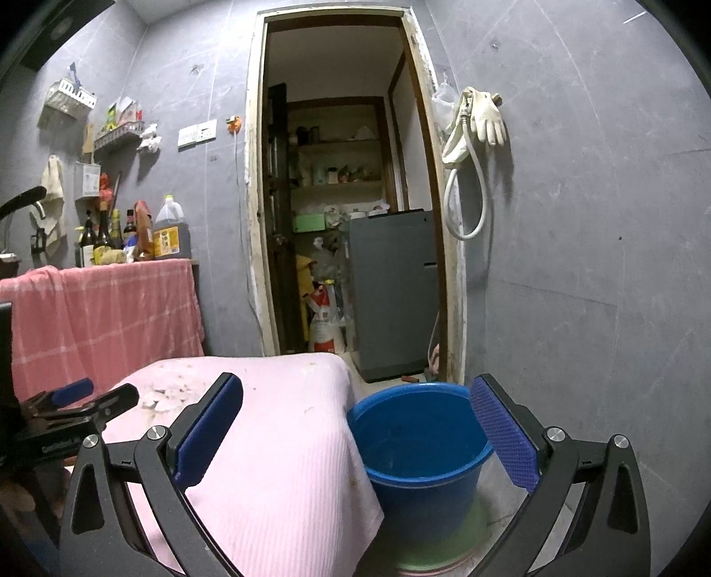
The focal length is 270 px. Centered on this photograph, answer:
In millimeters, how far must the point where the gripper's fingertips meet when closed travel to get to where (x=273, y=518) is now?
163

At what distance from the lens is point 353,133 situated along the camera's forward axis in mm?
2063

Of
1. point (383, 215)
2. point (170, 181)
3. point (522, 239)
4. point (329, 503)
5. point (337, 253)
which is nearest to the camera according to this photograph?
point (329, 503)

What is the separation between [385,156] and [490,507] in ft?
7.57

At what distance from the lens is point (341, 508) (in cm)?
21.2

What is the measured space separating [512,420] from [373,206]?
2.25 meters

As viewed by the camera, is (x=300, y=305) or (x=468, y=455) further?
(x=300, y=305)

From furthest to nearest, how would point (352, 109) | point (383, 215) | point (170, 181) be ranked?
1. point (352, 109)
2. point (383, 215)
3. point (170, 181)

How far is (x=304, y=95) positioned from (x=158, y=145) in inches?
62.98

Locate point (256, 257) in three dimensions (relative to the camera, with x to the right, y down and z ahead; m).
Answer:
(-0.339, -0.134, 0.912)

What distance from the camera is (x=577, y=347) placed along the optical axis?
19.69 inches

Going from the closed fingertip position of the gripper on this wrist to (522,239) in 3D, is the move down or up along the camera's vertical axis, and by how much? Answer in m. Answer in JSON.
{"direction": "up", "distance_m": 0.208}

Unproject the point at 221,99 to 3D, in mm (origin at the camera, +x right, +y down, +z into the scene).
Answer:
(-523, -786, 788)

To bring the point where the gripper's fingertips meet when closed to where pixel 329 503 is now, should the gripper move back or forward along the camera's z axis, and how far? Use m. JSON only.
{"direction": "forward", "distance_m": 0.074}

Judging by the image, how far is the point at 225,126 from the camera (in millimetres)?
813

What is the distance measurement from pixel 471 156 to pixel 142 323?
1165 mm

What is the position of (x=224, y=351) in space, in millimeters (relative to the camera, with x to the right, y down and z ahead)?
(-481, 210, 933)

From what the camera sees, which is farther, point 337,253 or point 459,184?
point 337,253

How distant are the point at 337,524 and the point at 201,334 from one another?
0.83 m

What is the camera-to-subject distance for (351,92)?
189.5cm

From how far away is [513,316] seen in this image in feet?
2.63

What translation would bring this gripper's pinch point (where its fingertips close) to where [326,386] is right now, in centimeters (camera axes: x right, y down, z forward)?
(-4.0, 10.0, 26.5)

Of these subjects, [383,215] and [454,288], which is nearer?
[454,288]

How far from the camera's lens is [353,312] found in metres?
1.44

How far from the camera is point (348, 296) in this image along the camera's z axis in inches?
60.30

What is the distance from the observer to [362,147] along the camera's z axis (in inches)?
82.27

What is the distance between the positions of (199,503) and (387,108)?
2.58 metres
